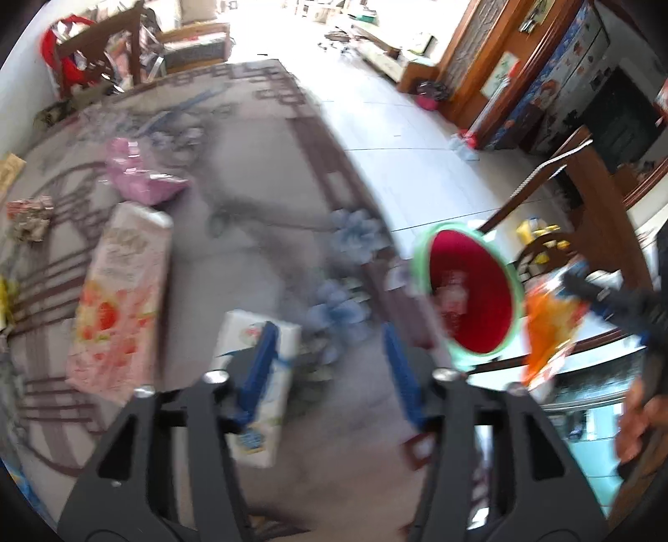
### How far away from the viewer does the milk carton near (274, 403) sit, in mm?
158

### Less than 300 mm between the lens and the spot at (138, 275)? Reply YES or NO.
YES.

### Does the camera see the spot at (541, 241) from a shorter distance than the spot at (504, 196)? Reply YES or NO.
YES.

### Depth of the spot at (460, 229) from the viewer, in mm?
427

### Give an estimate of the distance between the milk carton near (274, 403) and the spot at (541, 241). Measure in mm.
586

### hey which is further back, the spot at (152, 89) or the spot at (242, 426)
spot at (152, 89)

